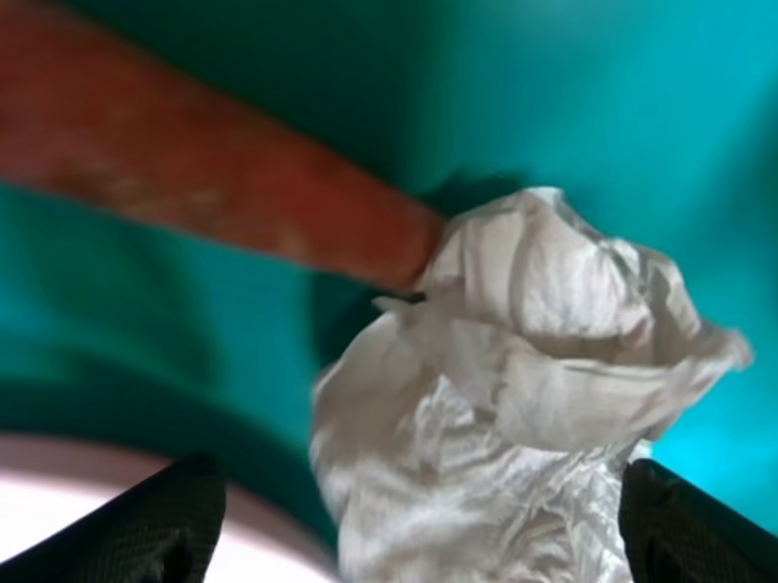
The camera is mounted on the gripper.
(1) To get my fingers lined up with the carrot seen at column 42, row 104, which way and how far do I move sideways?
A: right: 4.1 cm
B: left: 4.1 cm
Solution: B: left: 4.1 cm
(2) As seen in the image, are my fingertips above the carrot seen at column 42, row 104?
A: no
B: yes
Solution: A: no
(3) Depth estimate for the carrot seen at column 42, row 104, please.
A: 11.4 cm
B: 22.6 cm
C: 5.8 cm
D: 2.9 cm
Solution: C: 5.8 cm
